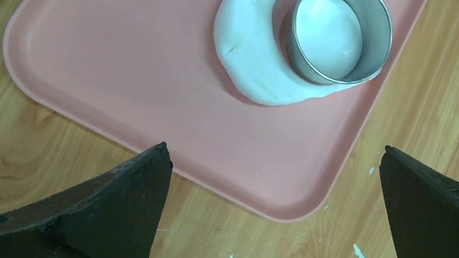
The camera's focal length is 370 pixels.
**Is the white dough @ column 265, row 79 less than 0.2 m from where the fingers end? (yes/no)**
yes

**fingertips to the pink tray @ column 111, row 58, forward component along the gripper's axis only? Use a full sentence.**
The approach-axis offset between the TCP and the pink tray @ column 111, row 58 is 8.3 cm.

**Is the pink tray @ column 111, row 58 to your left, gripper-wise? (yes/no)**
yes

